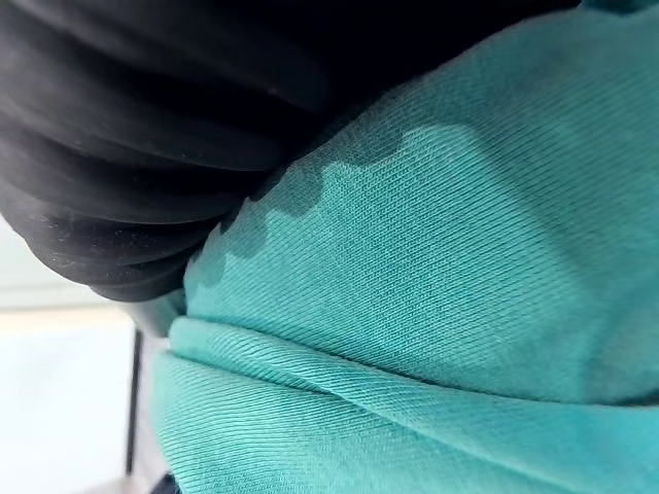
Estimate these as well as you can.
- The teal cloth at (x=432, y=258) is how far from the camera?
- The teal cloth at (x=432, y=258) sits about 5.9 cm away.
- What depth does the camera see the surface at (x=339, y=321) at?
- Estimated at 6.5 cm.
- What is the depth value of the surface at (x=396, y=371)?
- It's about 6.4 cm away.
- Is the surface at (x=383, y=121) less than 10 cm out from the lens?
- Yes
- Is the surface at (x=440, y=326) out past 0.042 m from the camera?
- Yes
